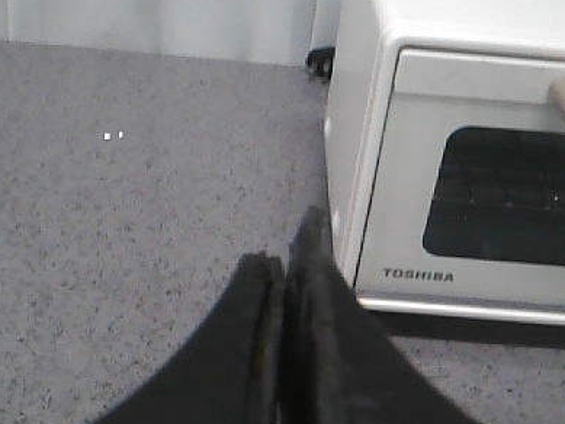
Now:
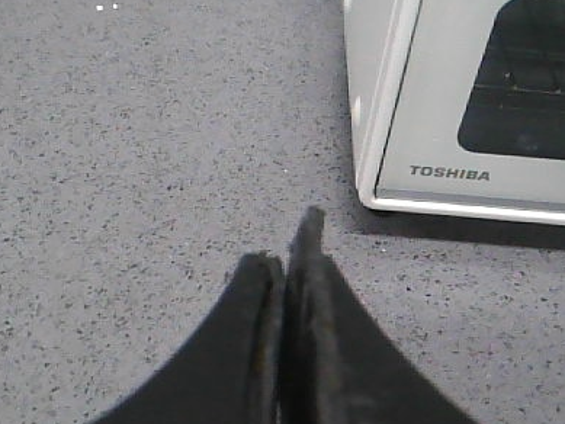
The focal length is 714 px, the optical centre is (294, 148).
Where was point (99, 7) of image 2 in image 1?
[107, 135]
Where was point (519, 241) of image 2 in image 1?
[485, 340]
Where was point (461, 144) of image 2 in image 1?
[426, 249]
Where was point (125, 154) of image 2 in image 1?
[129, 263]
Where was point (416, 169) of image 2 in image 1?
[388, 271]
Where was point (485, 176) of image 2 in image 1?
[450, 277]
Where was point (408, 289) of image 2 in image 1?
hidden
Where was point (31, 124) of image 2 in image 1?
[43, 237]
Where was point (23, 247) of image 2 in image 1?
[36, 346]
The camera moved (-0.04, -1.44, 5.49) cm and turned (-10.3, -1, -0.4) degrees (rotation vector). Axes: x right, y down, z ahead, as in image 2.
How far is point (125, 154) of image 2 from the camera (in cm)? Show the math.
Match in image 1: (129, 263)
Lens distortion: small
Corrected for the turn = (129, 263) rotated by (10.3, 1, 0.4) degrees = (144, 132)
Shift in y = 132 − 154 = -22 px
Pixels from centre = 132 − 148 = -16 px
Depth = (focal length × move down − pixels from centre × move ahead) / shift = (714 × (-1.44) − (-16) × 5.49) / (-22) = (-1028.16 − (-87.84)) / (-22) = -940.32 / (-22) = 42.7 cm
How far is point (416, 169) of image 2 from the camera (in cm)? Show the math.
Match in image 1: (388, 271)
Lens distortion: small
Corrected for the turn = (388, 271) rotated by (10.3, 1, 0.4) degrees = (399, 142)
Shift in y = 142 − 169 = -27 px
Pixels from centre = 142 − 148 = -6 px
Depth = (focal length × move down − pixels from centre × move ahead) / shift = (714 × (-1.44) − (-6) × 5.49) / (-27) = (-1028.16 − (-32.94)) / (-27) = -995.22 / (-27) = 36.9 cm
